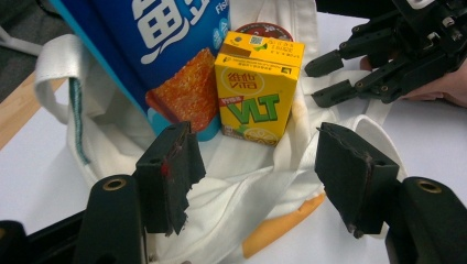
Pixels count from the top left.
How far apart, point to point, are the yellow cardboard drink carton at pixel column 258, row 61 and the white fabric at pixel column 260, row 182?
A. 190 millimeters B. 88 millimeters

B

